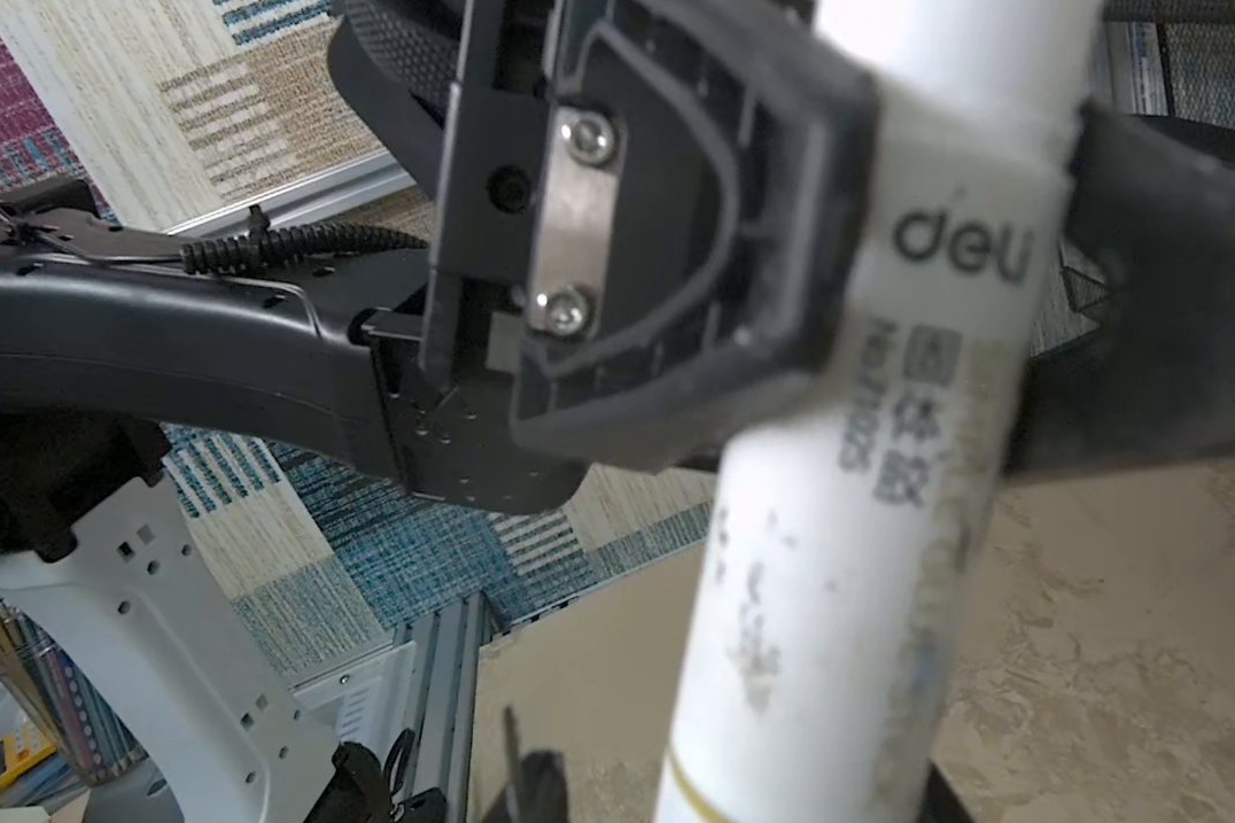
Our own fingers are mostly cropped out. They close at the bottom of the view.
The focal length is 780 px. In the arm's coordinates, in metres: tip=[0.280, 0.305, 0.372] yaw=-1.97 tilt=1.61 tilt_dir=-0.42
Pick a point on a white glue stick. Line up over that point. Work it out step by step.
White glue stick: at (864, 513)
Spot straight below the gripper: below the image
Offset right in the image ≈ 0.026 m
Offset up in the image ≈ -0.015 m, ignoring height (the point only appears above the landing spot because of the viewpoint)
Image right, in the arm's axes = (cos(yaw), sin(yaw)) = (cos(-1.97), sin(-1.97)) = (-0.389, -0.921)
Image up, in the arm's axes = (-sin(yaw), cos(yaw)) = (0.921, -0.389)
Move = offset right × image right + offset up × image up = 0.026 × (-0.389, -0.921) + (-0.015) × (0.921, -0.389) = (-0.024, -0.018) m
Target = tip + move = (0.280, 0.305) + (-0.024, -0.018) = (0.256, 0.287) m
Distance to move = √((-0.024)² + (-0.018)²) = 0.030 m
Lined up before the move (within 0.02 m)? 0.030 ≥ 0.02, so no
